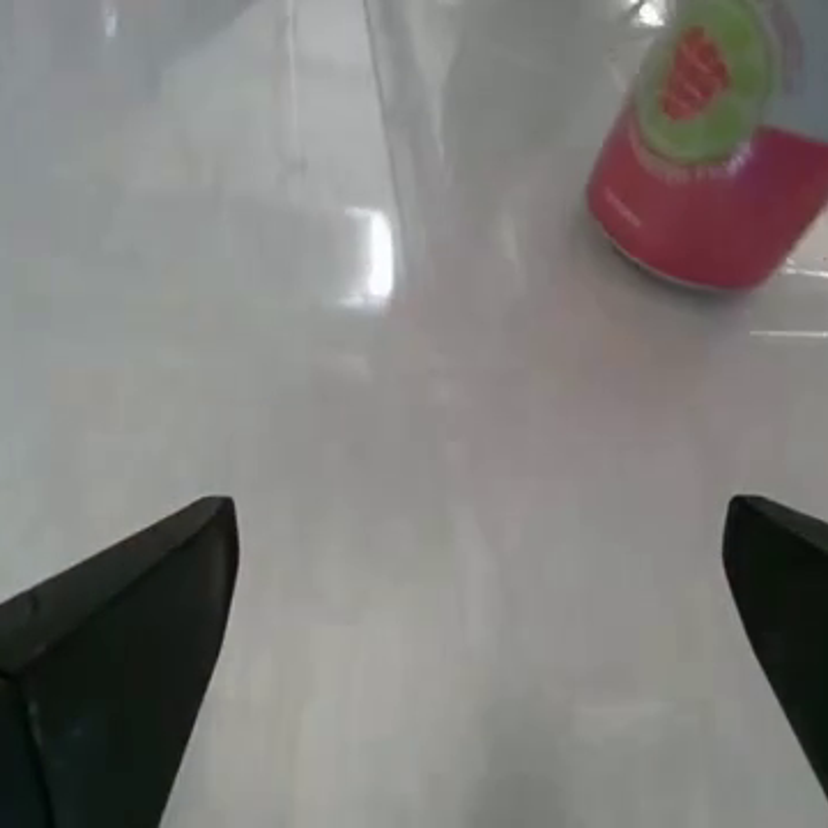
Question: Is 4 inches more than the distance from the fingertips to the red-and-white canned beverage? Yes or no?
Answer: no

